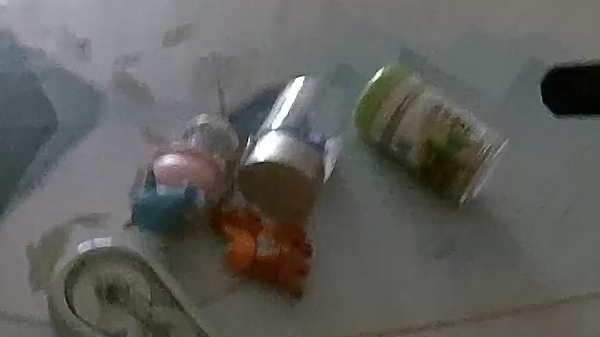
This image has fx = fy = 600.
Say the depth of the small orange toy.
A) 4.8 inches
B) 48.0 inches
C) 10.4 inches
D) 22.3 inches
C
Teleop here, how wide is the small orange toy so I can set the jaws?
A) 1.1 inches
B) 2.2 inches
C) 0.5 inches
A
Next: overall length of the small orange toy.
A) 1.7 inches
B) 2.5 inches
A
